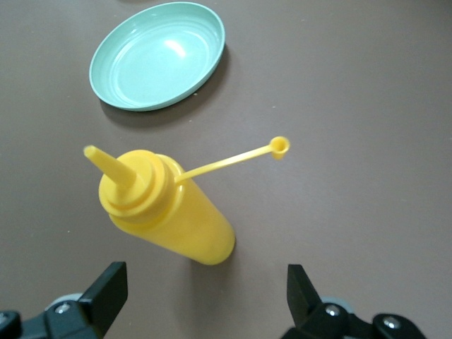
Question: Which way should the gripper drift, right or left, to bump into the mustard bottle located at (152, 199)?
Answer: left

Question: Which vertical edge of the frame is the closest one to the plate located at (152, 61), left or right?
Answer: left

